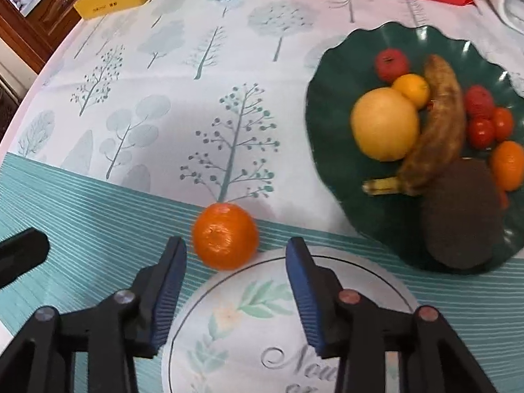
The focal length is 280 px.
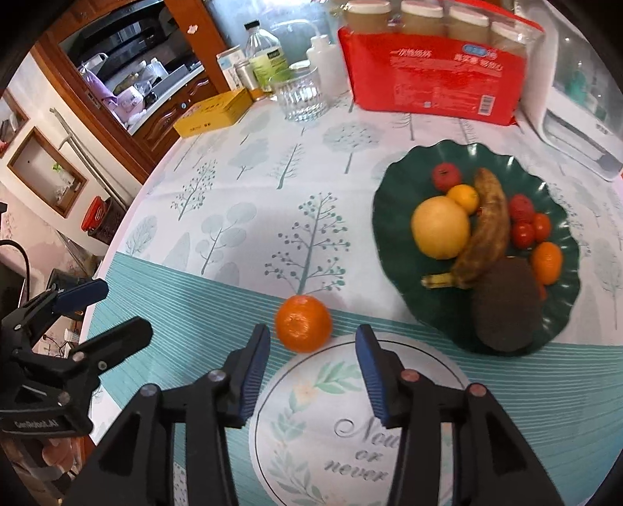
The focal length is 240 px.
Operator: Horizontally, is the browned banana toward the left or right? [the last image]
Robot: right
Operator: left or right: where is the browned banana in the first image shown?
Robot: right
